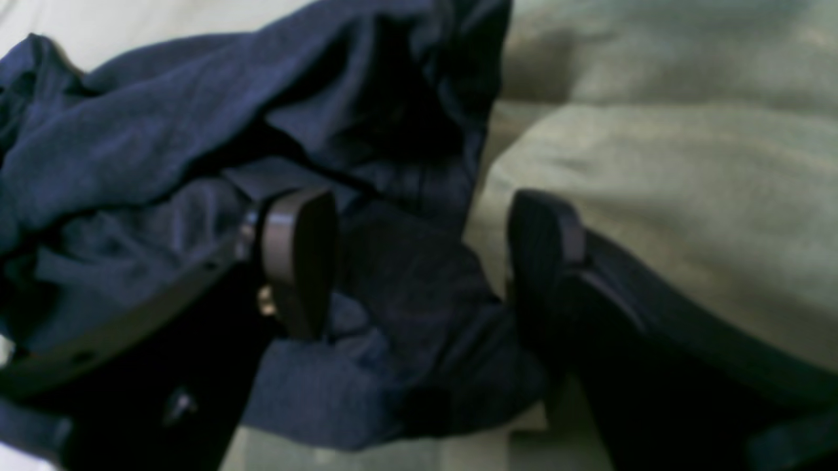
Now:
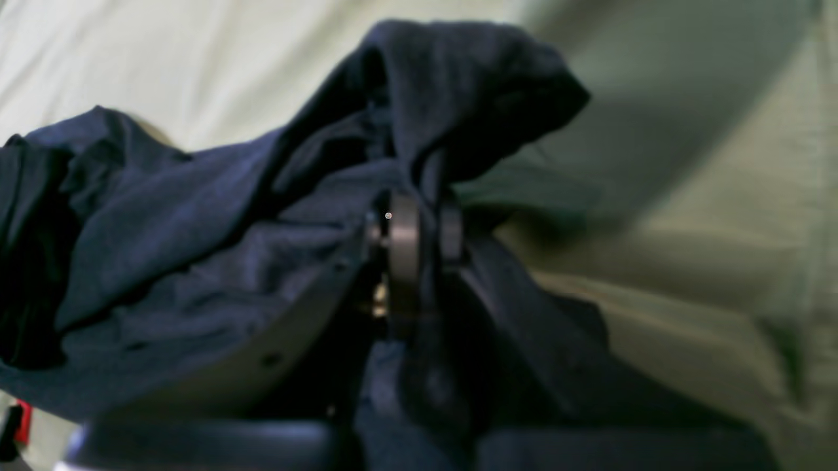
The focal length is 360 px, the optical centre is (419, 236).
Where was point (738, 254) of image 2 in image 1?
out of view
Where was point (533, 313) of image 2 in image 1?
on the gripper
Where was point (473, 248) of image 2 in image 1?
on the gripper
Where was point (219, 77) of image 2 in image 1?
out of view
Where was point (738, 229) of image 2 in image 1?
out of view
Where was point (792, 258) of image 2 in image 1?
out of view
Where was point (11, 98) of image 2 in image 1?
out of view
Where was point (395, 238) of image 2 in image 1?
moved
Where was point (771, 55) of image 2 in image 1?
out of view
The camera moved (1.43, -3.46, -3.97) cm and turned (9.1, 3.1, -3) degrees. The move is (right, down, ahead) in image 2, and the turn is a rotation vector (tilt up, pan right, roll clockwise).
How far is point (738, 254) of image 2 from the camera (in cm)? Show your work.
Same point in image 1: out of view, so can't triangulate
Depth ≈ 13.7 cm
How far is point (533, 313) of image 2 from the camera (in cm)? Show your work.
Same point in image 1: it moves with the camera, so can't triangulate
Depth ≈ 6.7 cm
